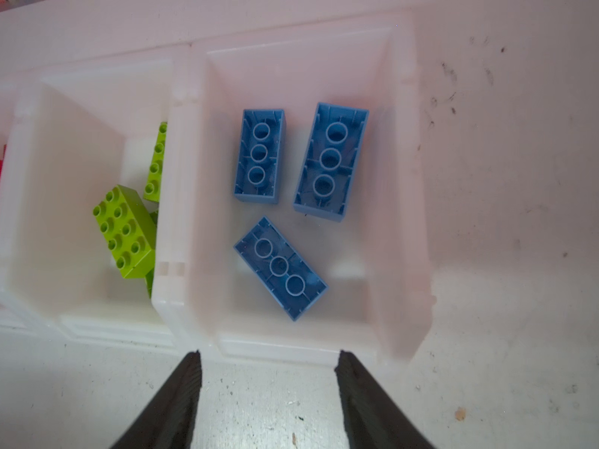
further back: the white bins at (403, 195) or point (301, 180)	Point (301, 180)
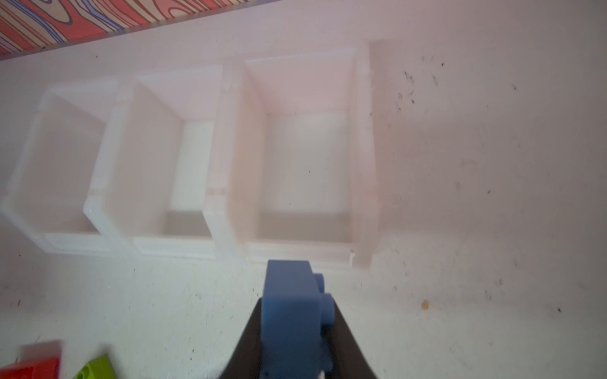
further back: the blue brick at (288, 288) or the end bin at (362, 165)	The end bin
